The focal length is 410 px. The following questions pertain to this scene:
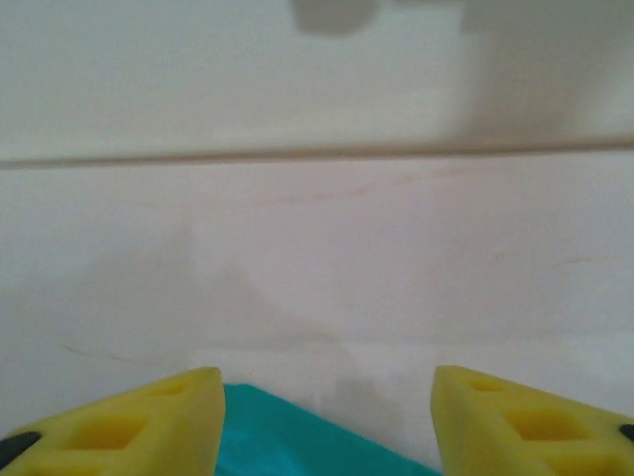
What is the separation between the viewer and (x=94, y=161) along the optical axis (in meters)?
0.273

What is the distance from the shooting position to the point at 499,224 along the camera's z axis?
0.238 metres

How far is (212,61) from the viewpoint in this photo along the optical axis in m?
0.198

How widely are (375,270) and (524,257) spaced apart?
85mm

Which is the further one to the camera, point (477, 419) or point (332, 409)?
point (332, 409)

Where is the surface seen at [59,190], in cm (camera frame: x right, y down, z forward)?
(-16.8, -3.1, 26.6)

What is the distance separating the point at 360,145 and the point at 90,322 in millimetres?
192

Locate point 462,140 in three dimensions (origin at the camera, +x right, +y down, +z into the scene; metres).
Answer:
(0.092, -0.062, 0.257)

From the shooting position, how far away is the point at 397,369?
8.37 inches

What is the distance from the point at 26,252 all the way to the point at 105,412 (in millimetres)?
229

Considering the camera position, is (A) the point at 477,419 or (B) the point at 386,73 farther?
(B) the point at 386,73

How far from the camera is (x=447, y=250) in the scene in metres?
0.234

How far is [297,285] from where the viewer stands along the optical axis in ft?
0.763

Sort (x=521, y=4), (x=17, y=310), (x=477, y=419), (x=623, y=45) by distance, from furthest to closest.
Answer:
(x=17, y=310)
(x=623, y=45)
(x=521, y=4)
(x=477, y=419)

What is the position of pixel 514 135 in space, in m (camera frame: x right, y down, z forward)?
(0.124, -0.065, 0.254)

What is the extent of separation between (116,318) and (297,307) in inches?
4.07

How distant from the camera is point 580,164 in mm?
249

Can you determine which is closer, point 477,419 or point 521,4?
point 477,419

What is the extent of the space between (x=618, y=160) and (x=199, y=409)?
11.11 inches

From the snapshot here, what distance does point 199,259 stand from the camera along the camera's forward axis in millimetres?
242

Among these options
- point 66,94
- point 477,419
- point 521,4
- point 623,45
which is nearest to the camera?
point 477,419

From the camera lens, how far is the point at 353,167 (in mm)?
259

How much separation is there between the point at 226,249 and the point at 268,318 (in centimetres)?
4.9
